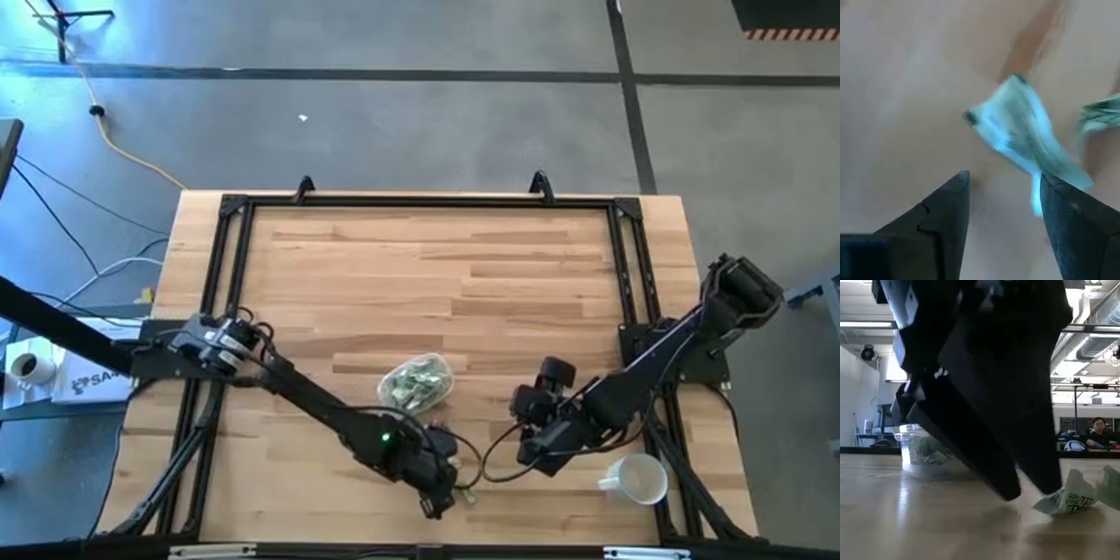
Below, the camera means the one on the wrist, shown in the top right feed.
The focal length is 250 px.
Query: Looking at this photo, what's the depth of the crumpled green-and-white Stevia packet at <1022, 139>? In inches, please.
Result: Approx. 4.3 inches
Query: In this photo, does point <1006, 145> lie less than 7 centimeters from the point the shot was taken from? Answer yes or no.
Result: No
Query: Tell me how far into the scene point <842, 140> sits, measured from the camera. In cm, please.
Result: Approx. 10.2 centimeters
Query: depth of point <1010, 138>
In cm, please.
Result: Approx. 11.0 centimeters
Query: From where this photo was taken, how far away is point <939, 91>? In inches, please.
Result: Approx. 4.4 inches
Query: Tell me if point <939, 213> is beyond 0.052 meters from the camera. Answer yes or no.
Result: Yes
